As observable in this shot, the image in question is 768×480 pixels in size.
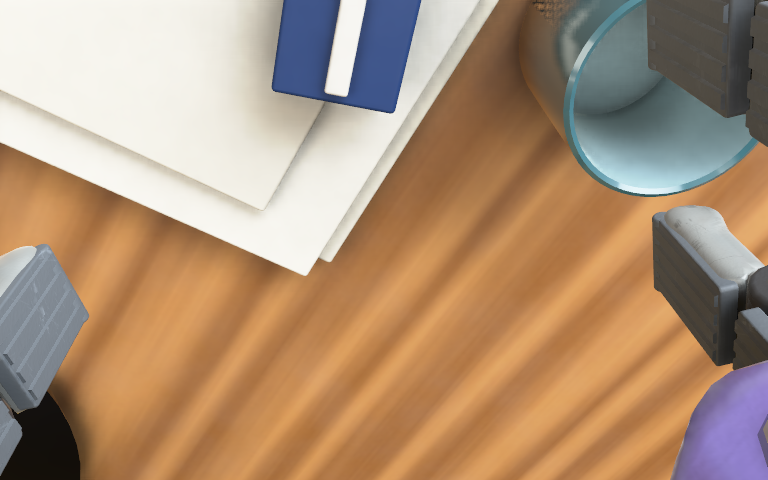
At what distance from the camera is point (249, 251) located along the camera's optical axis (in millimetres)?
373

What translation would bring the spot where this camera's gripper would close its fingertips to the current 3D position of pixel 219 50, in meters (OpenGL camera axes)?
(-0.068, 0.080, -0.162)

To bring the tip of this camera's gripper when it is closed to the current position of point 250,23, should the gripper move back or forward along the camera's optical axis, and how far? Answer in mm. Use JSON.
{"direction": "forward", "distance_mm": 157}

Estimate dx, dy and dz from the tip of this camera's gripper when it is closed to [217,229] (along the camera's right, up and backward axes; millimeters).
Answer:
(-82, 0, -218)

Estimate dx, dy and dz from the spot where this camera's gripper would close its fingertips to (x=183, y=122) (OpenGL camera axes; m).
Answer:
(-0.089, 0.050, -0.179)

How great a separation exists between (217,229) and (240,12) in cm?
11.7

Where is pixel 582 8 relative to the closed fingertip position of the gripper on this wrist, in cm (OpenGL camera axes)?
(8.7, 8.8, -12.8)

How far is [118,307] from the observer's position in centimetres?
41.4

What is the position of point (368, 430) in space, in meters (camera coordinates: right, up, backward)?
(-0.011, -0.135, -0.481)

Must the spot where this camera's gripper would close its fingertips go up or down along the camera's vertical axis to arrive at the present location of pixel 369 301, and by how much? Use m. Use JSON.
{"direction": "down", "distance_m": 0.044}

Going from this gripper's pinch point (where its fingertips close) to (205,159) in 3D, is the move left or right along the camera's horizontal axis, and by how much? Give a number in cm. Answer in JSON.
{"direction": "left", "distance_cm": 8.1}

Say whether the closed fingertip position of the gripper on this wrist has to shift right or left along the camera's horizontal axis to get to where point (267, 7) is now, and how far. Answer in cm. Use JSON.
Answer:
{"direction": "left", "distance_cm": 4.4}

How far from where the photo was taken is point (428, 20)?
314 mm

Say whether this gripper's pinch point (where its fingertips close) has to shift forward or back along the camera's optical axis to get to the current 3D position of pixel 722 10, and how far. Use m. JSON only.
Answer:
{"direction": "back", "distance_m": 0.047}

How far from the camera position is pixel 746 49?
0.102m

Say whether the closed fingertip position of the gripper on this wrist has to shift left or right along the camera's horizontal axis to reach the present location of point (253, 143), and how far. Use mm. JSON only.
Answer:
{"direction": "left", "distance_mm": 57}

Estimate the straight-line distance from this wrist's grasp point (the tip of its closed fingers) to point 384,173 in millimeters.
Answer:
217

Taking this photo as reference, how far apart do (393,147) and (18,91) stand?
0.179 m

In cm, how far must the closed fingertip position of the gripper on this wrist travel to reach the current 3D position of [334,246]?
23.8

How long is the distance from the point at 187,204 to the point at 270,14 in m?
0.111
